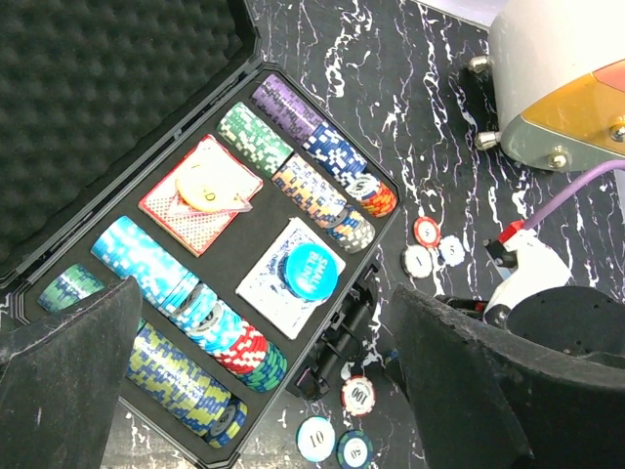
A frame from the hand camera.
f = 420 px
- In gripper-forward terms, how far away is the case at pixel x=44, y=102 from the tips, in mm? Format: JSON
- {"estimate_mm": 187}
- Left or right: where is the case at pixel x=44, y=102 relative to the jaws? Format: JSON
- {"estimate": "left"}
